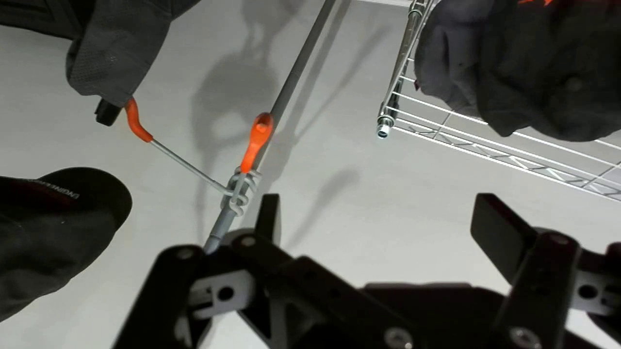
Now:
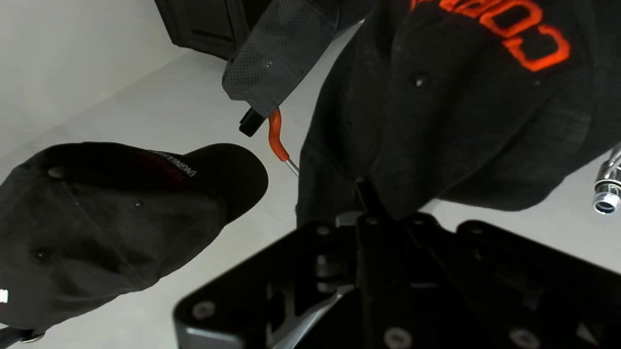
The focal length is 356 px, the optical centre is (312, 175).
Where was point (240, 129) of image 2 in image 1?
[98, 120]
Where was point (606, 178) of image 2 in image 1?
[382, 114]
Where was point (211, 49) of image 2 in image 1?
[20, 22]
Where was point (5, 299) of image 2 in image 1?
out of view
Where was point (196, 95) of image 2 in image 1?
[15, 78]
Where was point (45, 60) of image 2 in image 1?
out of view
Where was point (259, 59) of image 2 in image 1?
[102, 55]
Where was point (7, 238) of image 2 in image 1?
out of view
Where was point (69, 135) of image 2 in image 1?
out of view
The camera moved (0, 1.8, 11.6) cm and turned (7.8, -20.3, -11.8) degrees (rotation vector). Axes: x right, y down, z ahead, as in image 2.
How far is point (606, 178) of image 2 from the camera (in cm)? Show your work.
Match in image 1: (382, 114)
Lens distortion: small
With the camera's turn undone = (382, 114) rotated by (-7.8, 20.3, 11.8) degrees = (535, 190)
Disparity in x = 535 − 606 = -71 px
Pixels from centre = 535 − 312 = 223 px
Depth = (focal length × move right − pixels from centre × move ahead) ÷ disparity = (356 × 0 − 223 × 11.6) ÷ (-71) = (0 − 2586.8) ÷ (-71) = -2586.8 ÷ (-71) = 36.4 cm
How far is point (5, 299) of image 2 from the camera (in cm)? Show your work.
Match in image 1: out of view, so can't triangulate
Depth ≈ 24.6 cm
